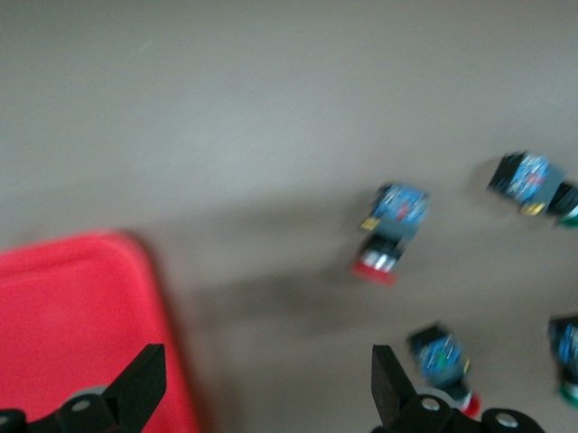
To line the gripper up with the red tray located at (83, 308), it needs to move 0.169 m left.
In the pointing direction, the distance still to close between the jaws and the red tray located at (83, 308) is 0.132 m.
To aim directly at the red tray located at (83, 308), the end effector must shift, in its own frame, down.
